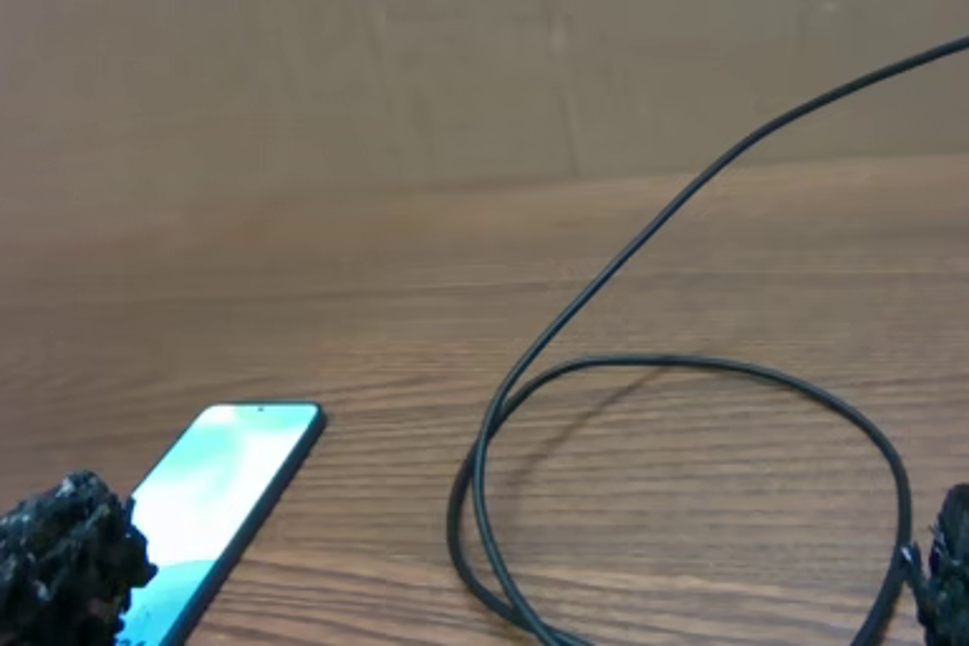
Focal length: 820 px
Q: Forward distance along the approach axis, fingertips to the phone at x=220, y=478?
A: 229 mm
Q: So is the phone at x=220, y=478 left of the fingers, or right of them?
A: Left
